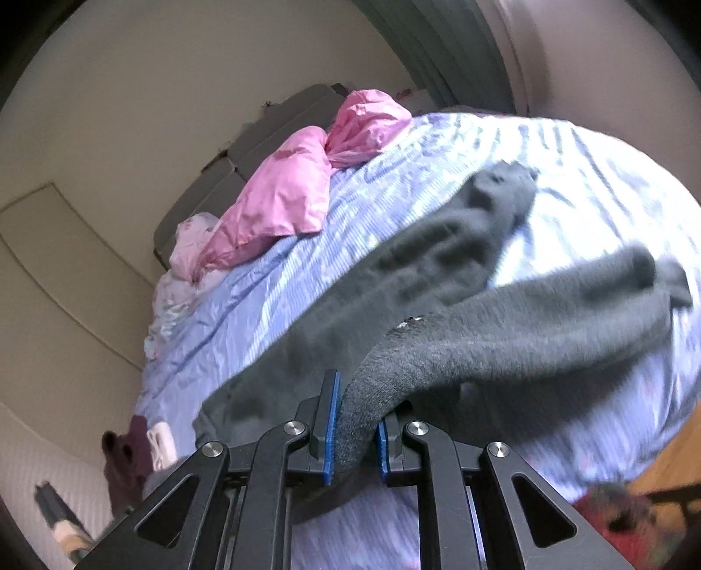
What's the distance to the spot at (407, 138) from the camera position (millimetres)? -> 682
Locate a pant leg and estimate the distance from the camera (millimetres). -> (504, 333), 131 mm
